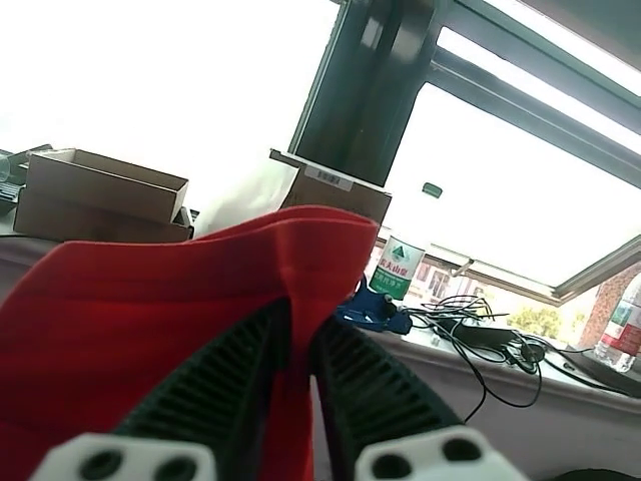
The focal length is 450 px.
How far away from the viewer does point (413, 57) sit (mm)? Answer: 792 millimetres
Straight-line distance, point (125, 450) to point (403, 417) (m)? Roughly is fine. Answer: 0.05 metres
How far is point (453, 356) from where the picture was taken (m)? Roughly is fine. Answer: 0.69 metres
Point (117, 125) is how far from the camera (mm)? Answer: 802 millimetres
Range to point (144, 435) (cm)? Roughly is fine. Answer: 8 centimetres
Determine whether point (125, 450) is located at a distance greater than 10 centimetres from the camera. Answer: no
